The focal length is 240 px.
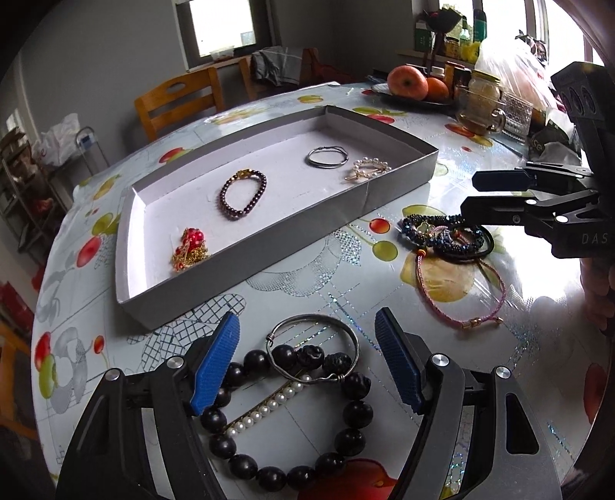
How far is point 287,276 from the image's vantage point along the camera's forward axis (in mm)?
161

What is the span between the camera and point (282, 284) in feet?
0.52

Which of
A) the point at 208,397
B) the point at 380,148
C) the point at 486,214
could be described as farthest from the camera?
the point at 380,148

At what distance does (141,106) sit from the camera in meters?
0.71

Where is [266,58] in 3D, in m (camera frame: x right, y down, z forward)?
(-0.197, -0.946, 0.844)

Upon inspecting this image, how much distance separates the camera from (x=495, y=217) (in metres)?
0.11

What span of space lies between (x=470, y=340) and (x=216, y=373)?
14.1 cm

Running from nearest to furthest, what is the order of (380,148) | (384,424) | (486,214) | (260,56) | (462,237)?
(384,424)
(486,214)
(462,237)
(380,148)
(260,56)

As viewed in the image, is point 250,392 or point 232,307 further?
point 232,307

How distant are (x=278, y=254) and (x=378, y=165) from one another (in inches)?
5.97

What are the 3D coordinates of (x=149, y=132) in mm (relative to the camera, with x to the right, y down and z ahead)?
(-730, -565, 808)

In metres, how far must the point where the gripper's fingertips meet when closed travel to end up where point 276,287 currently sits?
0.04

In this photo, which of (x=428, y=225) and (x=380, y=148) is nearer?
(x=428, y=225)

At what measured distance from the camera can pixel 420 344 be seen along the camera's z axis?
0.08 meters

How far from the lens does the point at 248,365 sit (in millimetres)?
113

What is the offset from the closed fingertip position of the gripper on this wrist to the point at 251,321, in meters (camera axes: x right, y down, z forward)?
(-0.035, 0.007, 0.011)

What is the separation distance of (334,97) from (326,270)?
1.634 ft

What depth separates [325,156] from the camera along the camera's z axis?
26.3 cm

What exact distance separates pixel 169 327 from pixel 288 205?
14.2 centimetres

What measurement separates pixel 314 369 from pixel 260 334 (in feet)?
0.13

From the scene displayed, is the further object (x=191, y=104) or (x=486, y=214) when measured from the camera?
(x=191, y=104)

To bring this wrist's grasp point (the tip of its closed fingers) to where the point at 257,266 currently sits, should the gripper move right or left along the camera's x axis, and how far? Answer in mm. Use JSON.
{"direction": "left", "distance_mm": 34}

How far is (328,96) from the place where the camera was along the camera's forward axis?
19.20 inches

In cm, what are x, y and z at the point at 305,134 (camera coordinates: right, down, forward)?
(-0.3, -17.3, 31.2)

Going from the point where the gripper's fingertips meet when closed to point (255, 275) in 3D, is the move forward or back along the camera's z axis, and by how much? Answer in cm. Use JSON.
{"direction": "forward", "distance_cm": 3.4}

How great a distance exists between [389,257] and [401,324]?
5.2 cm

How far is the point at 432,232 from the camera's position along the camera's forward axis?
0.17 metres
